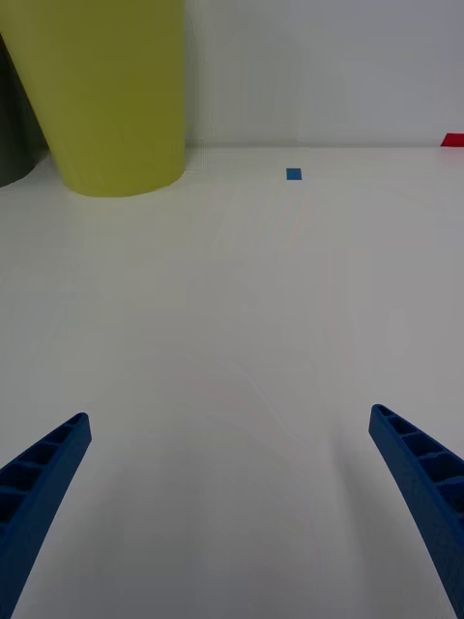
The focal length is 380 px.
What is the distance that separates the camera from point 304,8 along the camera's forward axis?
0.459m

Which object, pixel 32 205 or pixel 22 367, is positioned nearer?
pixel 22 367

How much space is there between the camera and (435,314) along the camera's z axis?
0.275 metres

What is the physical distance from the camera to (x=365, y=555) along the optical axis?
0.523 feet

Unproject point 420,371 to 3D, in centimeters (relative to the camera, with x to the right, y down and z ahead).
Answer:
(12.0, 3.7, 23.5)

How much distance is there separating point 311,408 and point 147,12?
1.210 ft

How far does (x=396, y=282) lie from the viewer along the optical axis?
1.005 feet

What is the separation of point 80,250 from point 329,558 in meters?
0.313

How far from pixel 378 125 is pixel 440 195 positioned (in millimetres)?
180

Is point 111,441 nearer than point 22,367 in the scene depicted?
Yes

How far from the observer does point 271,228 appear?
1.239ft

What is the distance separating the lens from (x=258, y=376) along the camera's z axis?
236mm

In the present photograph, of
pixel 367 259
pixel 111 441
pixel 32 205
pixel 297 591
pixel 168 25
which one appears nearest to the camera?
pixel 297 591

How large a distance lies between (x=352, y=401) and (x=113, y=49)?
36.2cm

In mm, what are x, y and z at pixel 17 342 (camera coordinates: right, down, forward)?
(-147, 21, 263)

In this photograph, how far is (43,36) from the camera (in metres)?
0.326

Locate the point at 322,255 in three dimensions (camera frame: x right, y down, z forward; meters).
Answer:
(0.084, -0.050, 0.338)

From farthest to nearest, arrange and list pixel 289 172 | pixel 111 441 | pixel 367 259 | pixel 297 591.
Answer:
pixel 289 172 → pixel 367 259 → pixel 111 441 → pixel 297 591

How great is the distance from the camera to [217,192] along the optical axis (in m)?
0.446

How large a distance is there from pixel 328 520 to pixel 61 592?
0.116 meters

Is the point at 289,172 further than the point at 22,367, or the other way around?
the point at 289,172

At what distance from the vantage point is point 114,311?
0.940 ft

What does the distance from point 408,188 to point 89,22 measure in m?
0.369
